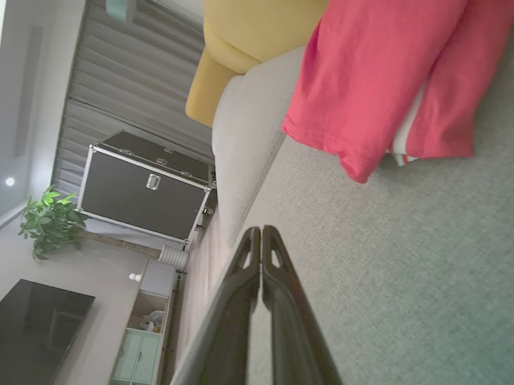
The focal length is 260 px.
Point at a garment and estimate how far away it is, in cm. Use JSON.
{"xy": [387, 81], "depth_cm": 15.0}
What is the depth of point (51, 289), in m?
2.566
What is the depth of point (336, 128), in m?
0.213
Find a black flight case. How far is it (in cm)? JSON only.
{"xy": [145, 186], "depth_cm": 261.9}
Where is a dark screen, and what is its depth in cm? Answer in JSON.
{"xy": [16, 337], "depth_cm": 206.1}
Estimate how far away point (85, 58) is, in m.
3.009
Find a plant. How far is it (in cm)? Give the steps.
Position in the image: (48, 221)
Opposite edges: (37, 199), (67, 247)
Size in the image = sqrt((67 - 37)**2 + (247 - 199)**2) = 57 px
Actual size ~ 65.1 cm
Distance from the camera = focal length * actual size / size in the image = 260 * 65.1 / 57 = 296.9 cm
